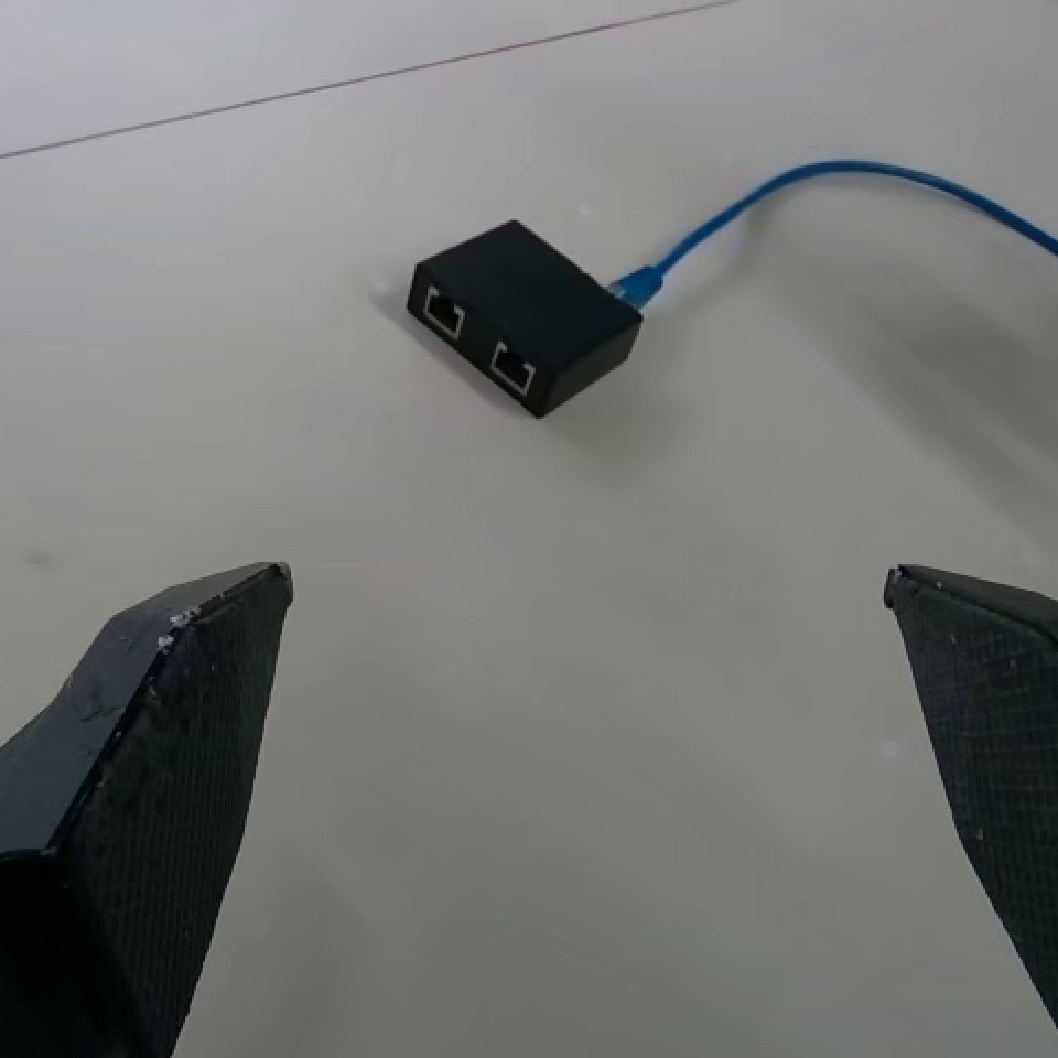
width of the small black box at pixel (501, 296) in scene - 5.4 centimetres
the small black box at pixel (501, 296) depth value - 23.0 centimetres
